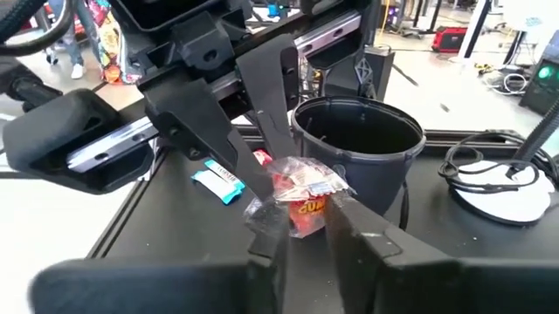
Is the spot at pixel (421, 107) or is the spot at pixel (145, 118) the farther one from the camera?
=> spot at pixel (421, 107)
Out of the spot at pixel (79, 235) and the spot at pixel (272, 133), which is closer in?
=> spot at pixel (272, 133)
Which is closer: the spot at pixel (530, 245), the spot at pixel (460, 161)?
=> spot at pixel (530, 245)
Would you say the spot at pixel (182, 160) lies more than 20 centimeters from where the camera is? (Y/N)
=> Y
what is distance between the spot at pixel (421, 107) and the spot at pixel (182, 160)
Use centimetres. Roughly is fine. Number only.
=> 281
